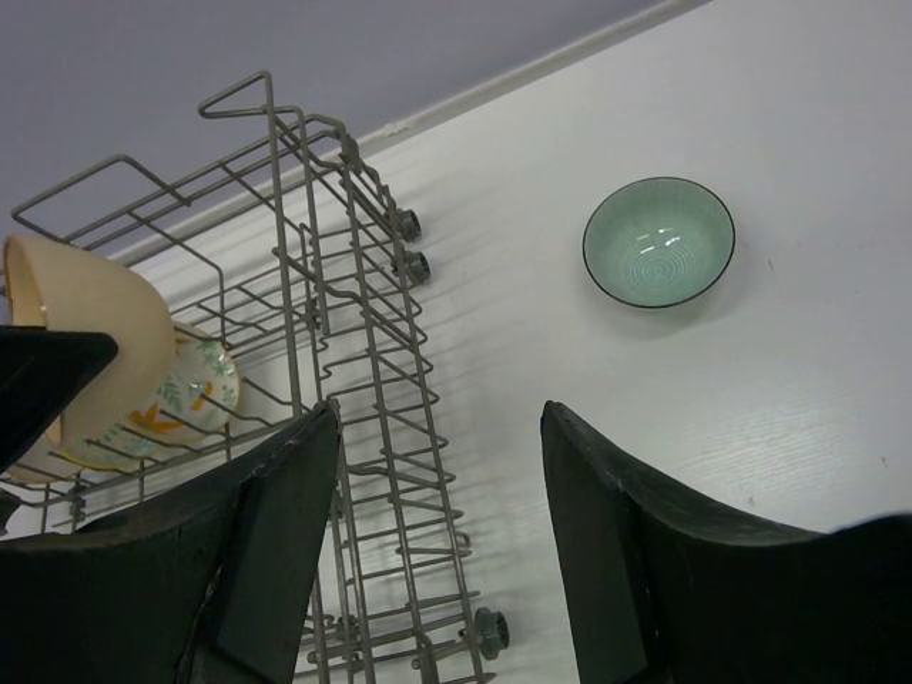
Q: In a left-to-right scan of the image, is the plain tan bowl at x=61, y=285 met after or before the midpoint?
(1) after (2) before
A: (2) before
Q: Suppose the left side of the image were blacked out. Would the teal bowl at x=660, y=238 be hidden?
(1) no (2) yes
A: (1) no
